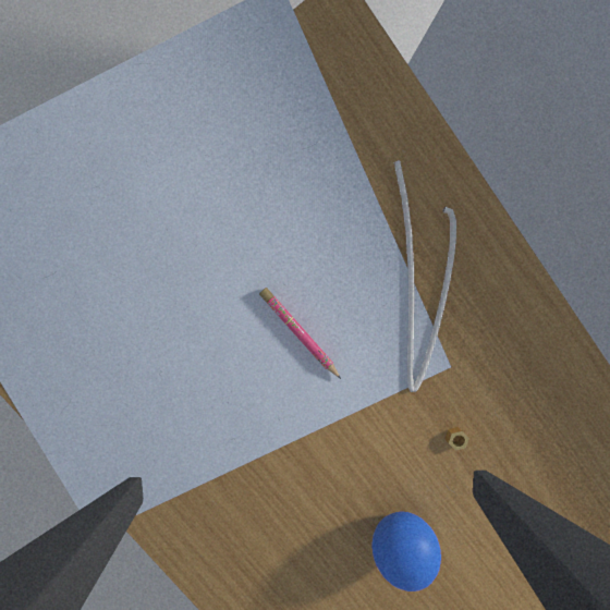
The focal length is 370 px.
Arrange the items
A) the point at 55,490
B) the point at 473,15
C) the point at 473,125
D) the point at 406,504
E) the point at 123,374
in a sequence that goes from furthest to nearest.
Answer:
the point at 55,490 → the point at 473,125 → the point at 473,15 → the point at 406,504 → the point at 123,374

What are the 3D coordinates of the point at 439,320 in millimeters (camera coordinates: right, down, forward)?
(135, 16, 370)

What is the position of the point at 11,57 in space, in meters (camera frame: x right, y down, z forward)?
(-0.774, -0.653, 0.969)

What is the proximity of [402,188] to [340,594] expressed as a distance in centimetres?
44.3

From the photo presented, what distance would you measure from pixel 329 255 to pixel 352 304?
0.054 m

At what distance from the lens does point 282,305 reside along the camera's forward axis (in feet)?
1.193

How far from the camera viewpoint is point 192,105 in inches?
13.57

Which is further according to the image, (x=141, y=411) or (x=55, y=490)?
(x=55, y=490)

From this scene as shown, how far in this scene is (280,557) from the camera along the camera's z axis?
405mm

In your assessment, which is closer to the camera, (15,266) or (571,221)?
(15,266)

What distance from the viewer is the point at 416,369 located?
0.381m

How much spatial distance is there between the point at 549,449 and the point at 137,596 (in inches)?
53.09

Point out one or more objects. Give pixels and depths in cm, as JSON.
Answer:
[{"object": "nut", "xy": [459, 443], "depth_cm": 38.8}, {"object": "ball", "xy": [406, 551], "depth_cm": 34.2}, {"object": "pen", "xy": [299, 331], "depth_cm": 36.3}]

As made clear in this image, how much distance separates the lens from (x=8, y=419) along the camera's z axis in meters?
1.087

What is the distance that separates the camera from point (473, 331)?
0.379 m

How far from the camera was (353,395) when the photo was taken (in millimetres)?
383

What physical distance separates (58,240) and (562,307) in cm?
50.9

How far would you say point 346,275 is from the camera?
368mm
